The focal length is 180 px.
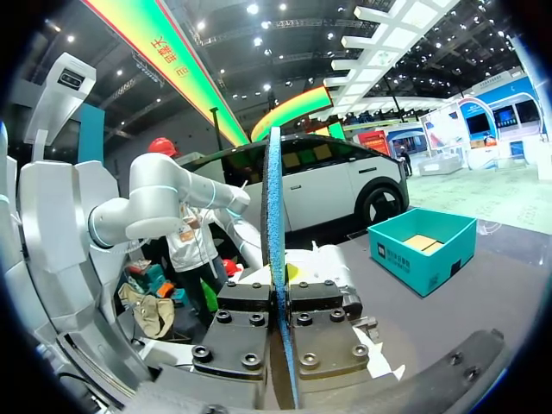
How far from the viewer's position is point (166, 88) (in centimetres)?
445.9

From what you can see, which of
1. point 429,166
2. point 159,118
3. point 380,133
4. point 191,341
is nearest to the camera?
point 191,341

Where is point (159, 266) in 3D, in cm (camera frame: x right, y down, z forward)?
(-195.7, 109.2, 234.7)

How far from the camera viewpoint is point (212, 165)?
2.689m

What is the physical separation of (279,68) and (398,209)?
6.008 metres

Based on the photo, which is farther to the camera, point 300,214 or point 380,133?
point 380,133

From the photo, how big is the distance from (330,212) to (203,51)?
586.5 centimetres

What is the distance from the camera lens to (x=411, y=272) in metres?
0.401

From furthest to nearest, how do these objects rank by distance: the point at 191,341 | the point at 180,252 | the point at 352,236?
the point at 191,341
the point at 180,252
the point at 352,236

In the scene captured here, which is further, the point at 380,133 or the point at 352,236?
the point at 380,133

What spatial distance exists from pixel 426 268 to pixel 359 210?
8.256 feet

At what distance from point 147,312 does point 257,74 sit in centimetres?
718.1

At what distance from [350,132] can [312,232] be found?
241.60 inches

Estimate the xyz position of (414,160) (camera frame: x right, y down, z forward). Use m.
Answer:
(5.336, -1.502, 5.732)

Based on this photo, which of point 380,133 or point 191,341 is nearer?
point 191,341

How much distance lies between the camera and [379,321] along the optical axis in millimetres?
343

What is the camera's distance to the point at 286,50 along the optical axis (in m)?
4.708

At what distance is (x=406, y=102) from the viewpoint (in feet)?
20.122

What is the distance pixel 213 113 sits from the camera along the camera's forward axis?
621.6 centimetres

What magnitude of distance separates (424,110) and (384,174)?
296.49 inches

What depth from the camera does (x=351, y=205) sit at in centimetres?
268.8

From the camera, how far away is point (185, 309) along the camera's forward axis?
2020mm

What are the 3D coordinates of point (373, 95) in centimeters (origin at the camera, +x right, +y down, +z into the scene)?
(431.1, -475.2, 663.3)
